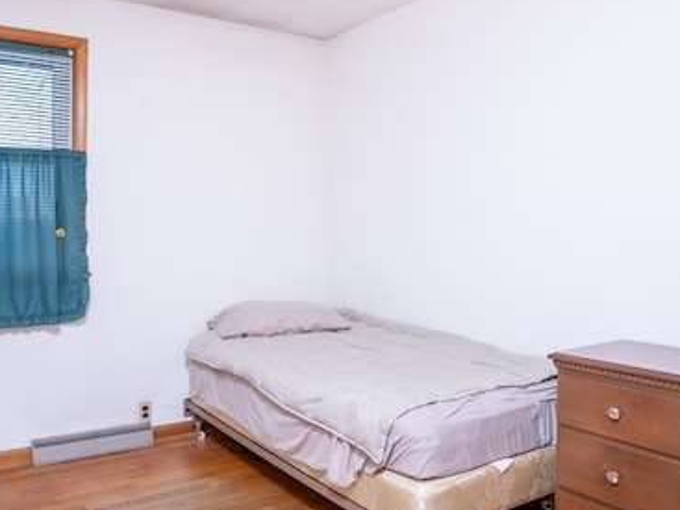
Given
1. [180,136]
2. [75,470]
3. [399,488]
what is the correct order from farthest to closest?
[180,136]
[75,470]
[399,488]

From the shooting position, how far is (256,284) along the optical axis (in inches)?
155

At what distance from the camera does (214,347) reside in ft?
10.9

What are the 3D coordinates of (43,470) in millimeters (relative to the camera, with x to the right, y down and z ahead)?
(-1534, 1108, 3034)

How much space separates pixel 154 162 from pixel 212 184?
39 cm

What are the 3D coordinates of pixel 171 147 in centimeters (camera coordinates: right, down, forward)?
(-103, -65, 355)

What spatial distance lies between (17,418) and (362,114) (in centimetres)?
271

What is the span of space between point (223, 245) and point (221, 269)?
15cm

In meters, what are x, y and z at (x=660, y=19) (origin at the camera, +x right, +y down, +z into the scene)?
(1.24, -0.92, 2.36)

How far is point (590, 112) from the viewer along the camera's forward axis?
8.58 feet

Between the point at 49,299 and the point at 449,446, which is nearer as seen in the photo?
the point at 449,446

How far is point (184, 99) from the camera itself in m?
3.59

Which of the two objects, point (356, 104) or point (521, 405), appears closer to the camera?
point (521, 405)

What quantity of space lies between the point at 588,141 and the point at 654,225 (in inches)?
18.3

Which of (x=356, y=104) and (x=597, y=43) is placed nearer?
(x=597, y=43)

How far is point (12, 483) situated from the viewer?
2867 mm

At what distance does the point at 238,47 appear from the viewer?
3.79 metres

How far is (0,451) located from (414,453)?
230 cm

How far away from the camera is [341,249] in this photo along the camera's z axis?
4.14 meters

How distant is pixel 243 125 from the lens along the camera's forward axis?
12.6ft

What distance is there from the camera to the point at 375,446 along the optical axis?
82.8 inches

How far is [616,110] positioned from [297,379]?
1757 millimetres

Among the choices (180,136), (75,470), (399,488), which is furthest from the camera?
(180,136)
